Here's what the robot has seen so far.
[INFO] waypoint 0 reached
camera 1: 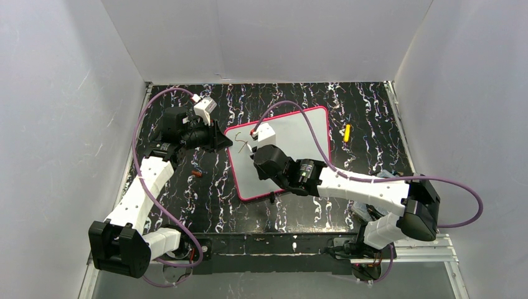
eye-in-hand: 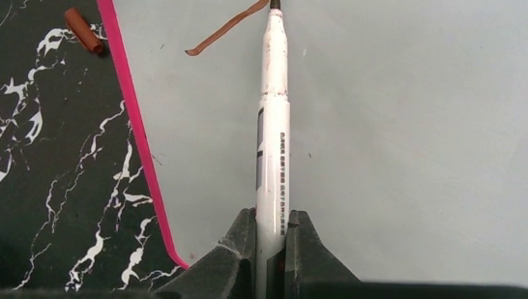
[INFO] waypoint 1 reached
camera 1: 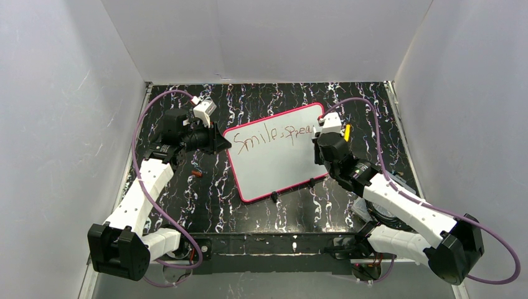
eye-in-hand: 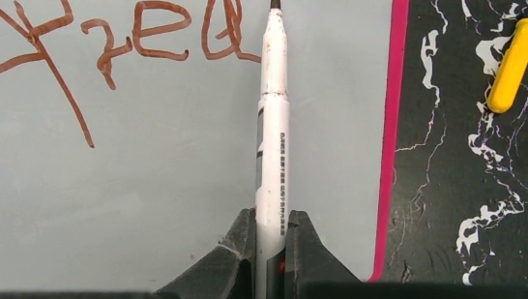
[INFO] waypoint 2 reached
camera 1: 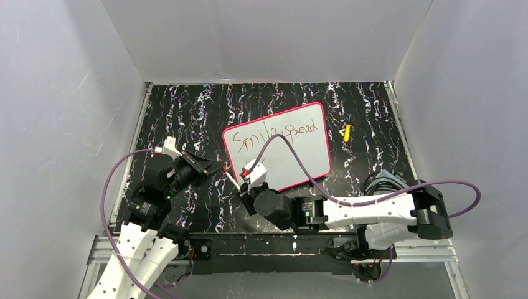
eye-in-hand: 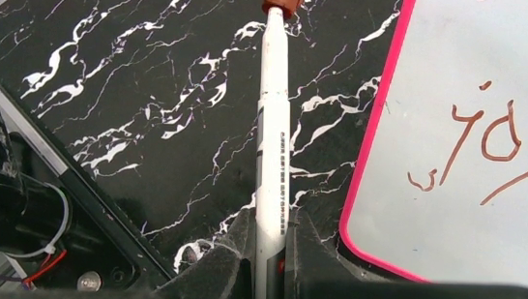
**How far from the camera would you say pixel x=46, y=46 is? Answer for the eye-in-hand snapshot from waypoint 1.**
14.6 centimeters.

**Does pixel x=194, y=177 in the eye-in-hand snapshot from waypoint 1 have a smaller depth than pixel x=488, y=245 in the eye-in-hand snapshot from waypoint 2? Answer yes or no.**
Yes.

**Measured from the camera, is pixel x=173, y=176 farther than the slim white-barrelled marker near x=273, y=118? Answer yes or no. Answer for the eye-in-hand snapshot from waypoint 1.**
Yes.

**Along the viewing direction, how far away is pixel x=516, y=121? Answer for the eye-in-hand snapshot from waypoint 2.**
20.9 centimeters.

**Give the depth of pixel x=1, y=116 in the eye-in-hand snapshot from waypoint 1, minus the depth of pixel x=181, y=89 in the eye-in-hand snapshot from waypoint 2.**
-25.0 centimeters.

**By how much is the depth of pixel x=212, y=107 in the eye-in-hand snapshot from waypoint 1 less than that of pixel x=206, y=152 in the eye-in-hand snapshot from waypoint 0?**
3.4 centimeters.

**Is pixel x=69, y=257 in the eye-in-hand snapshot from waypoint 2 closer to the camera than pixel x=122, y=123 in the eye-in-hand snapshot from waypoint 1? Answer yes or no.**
No.

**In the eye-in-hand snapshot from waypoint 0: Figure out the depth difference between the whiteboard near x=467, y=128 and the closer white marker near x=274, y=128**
2.9 centimeters.

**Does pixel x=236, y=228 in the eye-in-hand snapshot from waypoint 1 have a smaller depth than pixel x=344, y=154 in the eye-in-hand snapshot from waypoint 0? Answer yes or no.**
Yes.

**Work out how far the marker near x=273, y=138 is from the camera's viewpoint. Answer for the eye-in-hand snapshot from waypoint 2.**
12.8 centimeters.

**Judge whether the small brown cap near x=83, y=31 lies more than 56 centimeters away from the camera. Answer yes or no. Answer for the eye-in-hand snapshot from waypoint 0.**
No.

